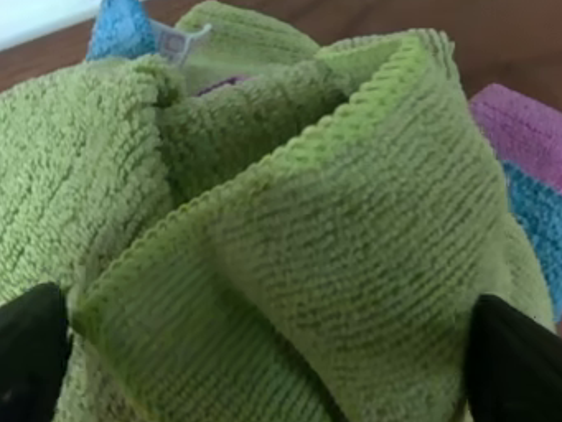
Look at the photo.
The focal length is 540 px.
How far should the hand move laterally to line up with the purple cloth at (531, 139)?
Right 9 cm
Does the bright blue cloth at (554, 236) lie closer than 4.2 cm to the tips of the claw? Yes or no?
No
Project the fingertip-to-purple cloth at (531, 139) vector onto the approach axis: how long is it?
10 cm
